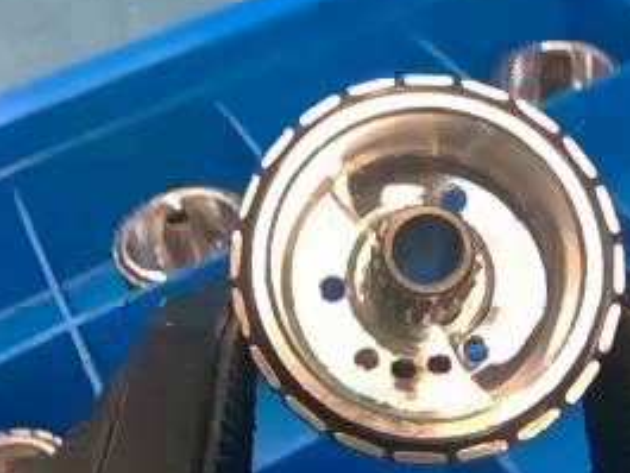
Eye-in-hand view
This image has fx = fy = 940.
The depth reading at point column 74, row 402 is 19.7 cm.
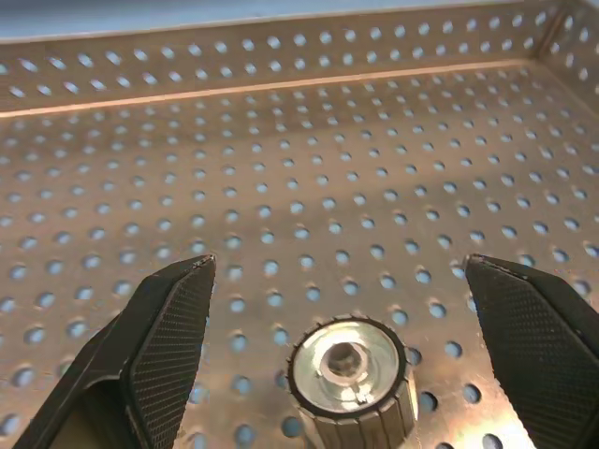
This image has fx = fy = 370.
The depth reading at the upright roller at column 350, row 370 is 11.2 cm.
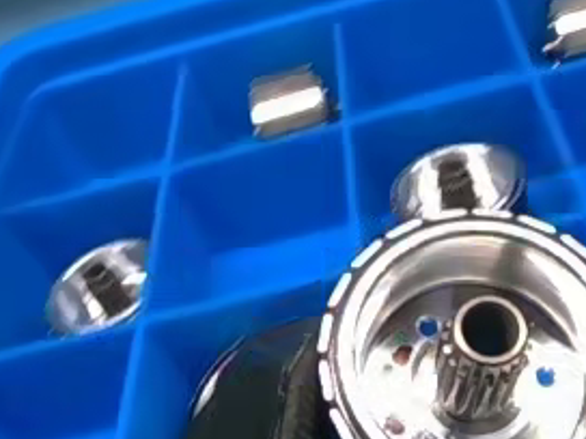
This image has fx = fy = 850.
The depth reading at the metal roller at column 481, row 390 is 8.9 cm.
